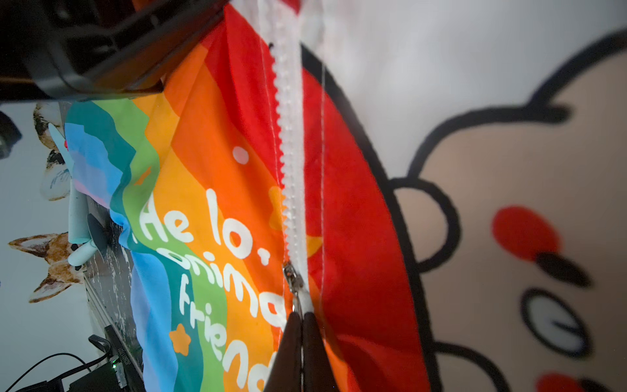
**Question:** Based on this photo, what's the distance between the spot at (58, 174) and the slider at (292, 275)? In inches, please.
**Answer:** Approx. 25.2 in

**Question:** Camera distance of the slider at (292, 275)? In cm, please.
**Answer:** Approx. 8.6 cm

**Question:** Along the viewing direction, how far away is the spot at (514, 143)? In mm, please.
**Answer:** Approx. 46 mm

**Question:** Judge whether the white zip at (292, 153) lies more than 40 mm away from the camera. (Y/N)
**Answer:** Y

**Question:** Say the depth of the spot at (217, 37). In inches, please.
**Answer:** Approx. 3.3 in

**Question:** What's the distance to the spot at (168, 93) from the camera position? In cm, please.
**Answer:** Approx. 11.0 cm

